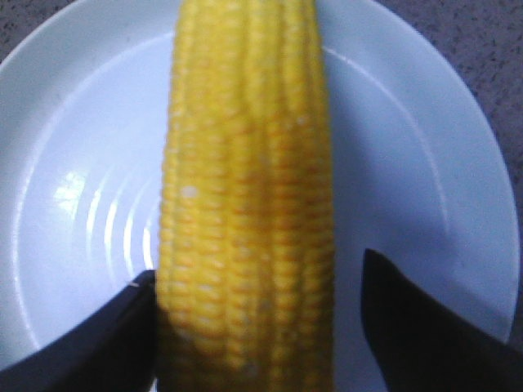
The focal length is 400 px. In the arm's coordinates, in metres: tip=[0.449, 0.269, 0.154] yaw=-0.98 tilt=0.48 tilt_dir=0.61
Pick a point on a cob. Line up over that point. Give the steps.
Cob: pixel (245, 203)
Going straight down, the gripper lands at: (269, 296)
Offset right in the image ≈ -0.005 m
Offset up in the image ≈ 0.025 m
Image right, in the arm's axes = (cos(yaw), sin(yaw)) = (cos(-0.98), sin(-0.98)) = (0.557, -0.830)
Image up, in the arm's axes = (-sin(yaw), cos(yaw)) = (0.830, 0.557)
Move = offset right × image right + offset up × image up = -0.005 × (0.557, -0.830) + 0.025 × (0.830, 0.557) = (0.018, 0.018) m
Target = tip + move = (0.449, 0.269) + (0.018, 0.018) = (0.467, 0.287) m
Length of the move = √(0.018² + 0.018²) = 0.025 m
Lined up already (within 0.02 m)? 0.025 ≥ 0.02, so no
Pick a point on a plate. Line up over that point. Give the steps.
Plate: pixel (73, 164)
Going straight down, the gripper lands at: (269, 296)
Offset right in the image ≈ -0.067 m
Offset up in the image ≈ 0.044 m
Image right, in the arm's axes = (cos(yaw), sin(yaw)) = (cos(-0.98), sin(-0.98)) = (0.557, -0.830)
Image up, in the arm's axes = (-sin(yaw), cos(yaw)) = (0.830, 0.557)
Move = offset right × image right + offset up × image up = -0.067 × (0.557, -0.830) + 0.044 × (0.830, 0.557) = (-0.001, 0.080) m
Target = tip + move = (0.449, 0.269) + (-0.001, 0.080) = (0.448, 0.349) m
Length of the move = √((-0.001)² + 0.080²) = 0.080 m
Lined up already (within 0.02 m)? 0.080 ≥ 0.02, so no
